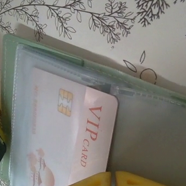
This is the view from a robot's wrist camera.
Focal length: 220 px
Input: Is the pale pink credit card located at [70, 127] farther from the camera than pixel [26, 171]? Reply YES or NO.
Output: NO.
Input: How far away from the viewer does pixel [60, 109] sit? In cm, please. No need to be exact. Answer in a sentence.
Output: The z-distance from the camera to pixel [60, 109] is 11cm.
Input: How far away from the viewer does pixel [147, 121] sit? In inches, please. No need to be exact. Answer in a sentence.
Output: Measured from the camera, pixel [147, 121] is 3in away.
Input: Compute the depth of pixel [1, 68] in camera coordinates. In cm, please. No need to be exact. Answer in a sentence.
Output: The estimated depth of pixel [1, 68] from the camera is 15cm.
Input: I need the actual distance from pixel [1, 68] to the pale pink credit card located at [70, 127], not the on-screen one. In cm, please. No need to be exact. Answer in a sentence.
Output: The 3D distance between pixel [1, 68] and the pale pink credit card located at [70, 127] comes to 7cm.
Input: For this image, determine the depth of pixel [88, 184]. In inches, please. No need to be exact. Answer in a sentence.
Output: Relative to the camera, pixel [88, 184] sits at a depth of 3in.
